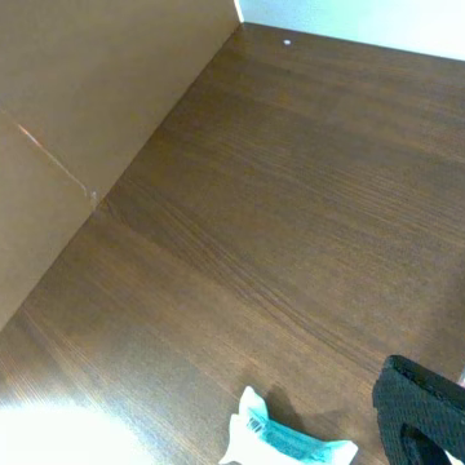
Align with the pale green packet: left or right? Reply in plain English.
Looks like right.

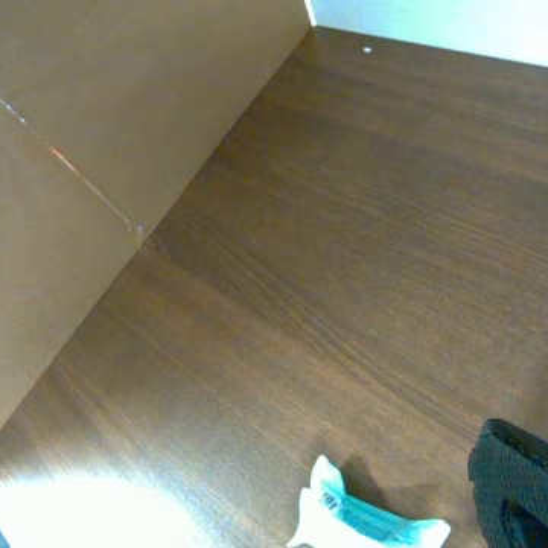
Align with the pale green packet: left or right? Reply in plain English.
Looks like right.

